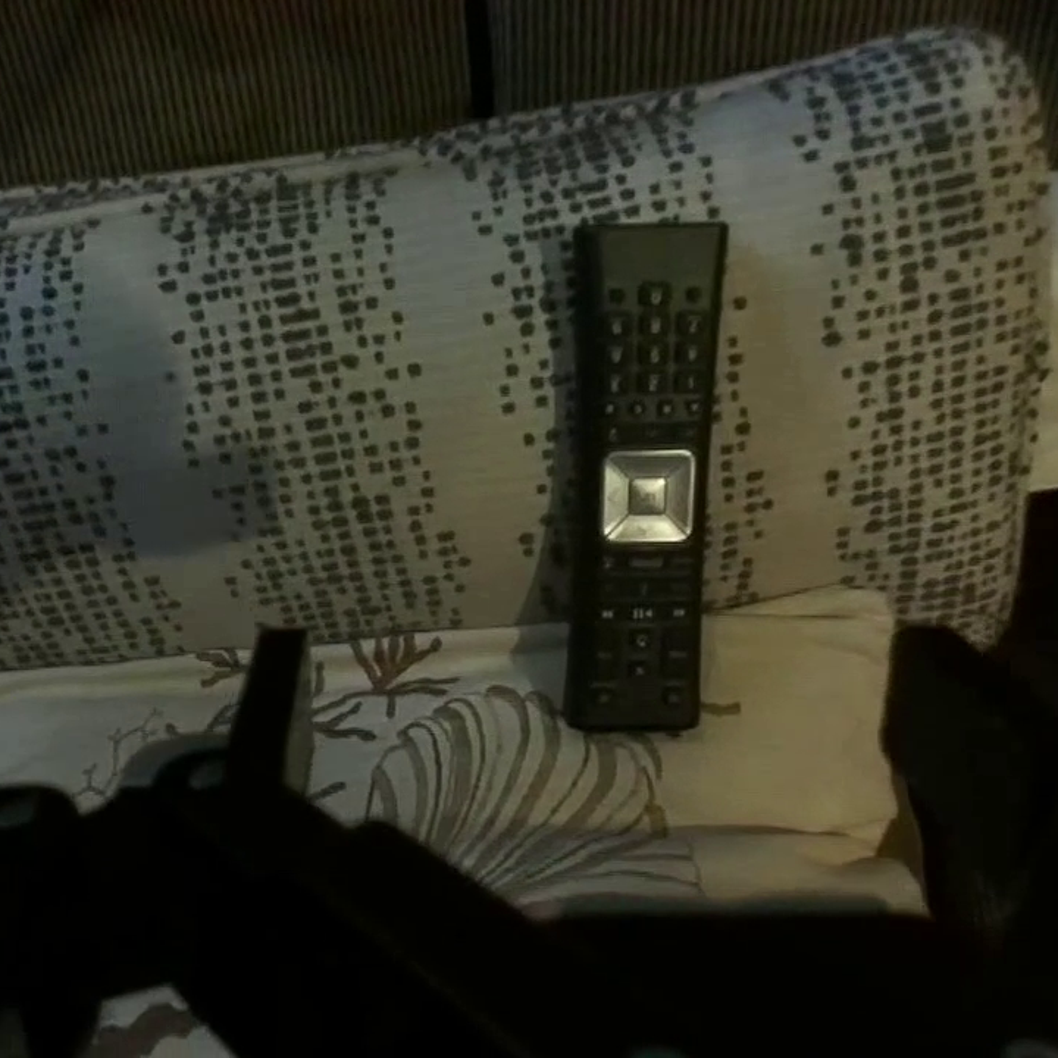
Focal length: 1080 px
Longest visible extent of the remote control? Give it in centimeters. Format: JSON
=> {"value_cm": 18.7}
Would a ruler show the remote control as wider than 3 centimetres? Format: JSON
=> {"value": true}
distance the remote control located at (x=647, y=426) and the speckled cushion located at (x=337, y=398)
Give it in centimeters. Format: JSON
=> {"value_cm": 11.3}
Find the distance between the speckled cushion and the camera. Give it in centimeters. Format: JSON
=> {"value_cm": 39.9}
